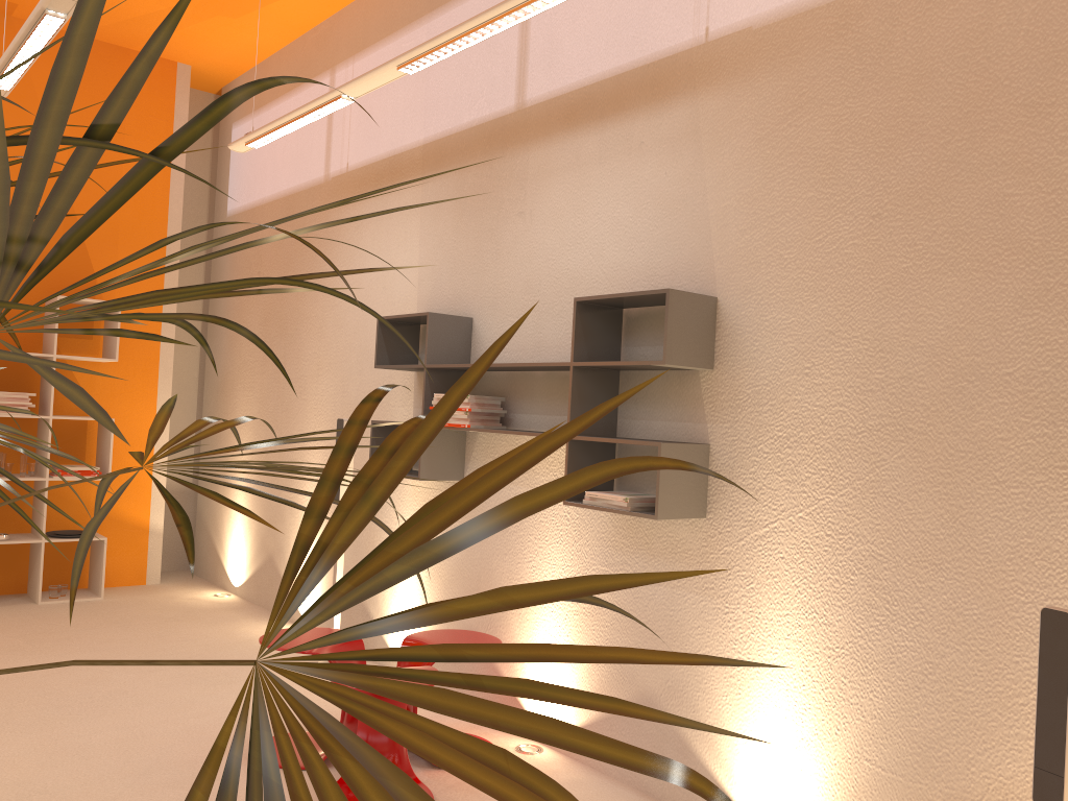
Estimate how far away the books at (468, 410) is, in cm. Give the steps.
Endpoints: (431, 410), (507, 411)
Actual size ≈ 34.6 cm
Size in the image = sqrt((507 - 431)^2 + (411 - 410)^2) = 76 px
Focal length ≈ 920 px
Distance from the camera = focal length * actual size / size in the image = 920 * 34.6 / 76 = 418.8 cm
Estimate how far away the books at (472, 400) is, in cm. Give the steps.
Endpoints: (432, 399), (504, 399)
Actual size ≈ 32.7 cm
Size in the image = 504 - 432 = 72 px
Distance from the camera = focal length * actual size / size in the image = 920 * 32.7 / 72 = 417.8 cm
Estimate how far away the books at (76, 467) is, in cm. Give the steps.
Endpoints: (59, 467), (99, 467)
Actual size ≈ 26.4 cm
Size in the image = 99 - 59 = 40 px
Distance from the camera = focal length * actual size / size in the image = 920 * 26.4 / 40 = 607.2 cm
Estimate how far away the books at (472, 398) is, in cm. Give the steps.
Endpoints: (432, 398), (505, 398)
Actual size ≈ 32.8 cm
Size in the image = 505 - 432 = 73 px
Distance from the camera = focal length * actual size / size in the image = 920 * 32.8 / 73 = 413.4 cm
